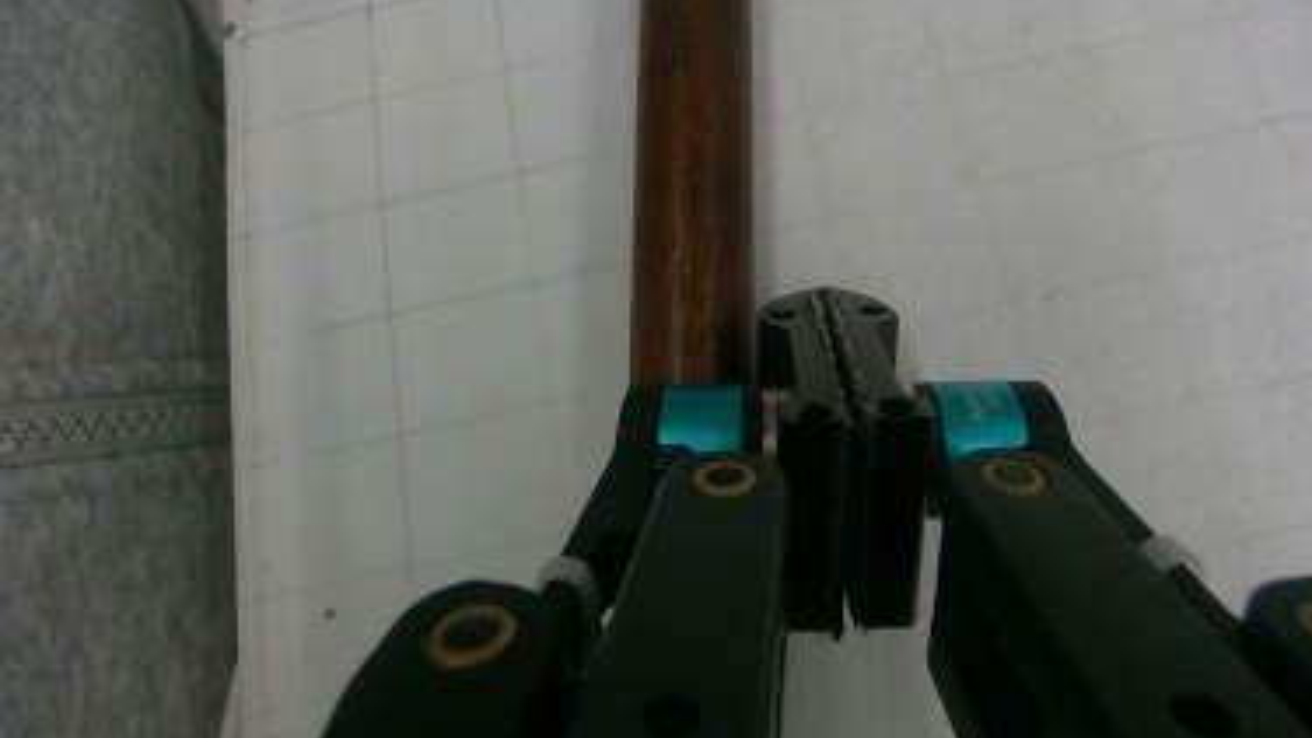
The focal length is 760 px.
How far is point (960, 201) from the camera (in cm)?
11.8
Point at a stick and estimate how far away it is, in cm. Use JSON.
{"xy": [694, 138], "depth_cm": 11.4}
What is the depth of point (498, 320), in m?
0.120
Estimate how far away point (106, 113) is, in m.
0.175
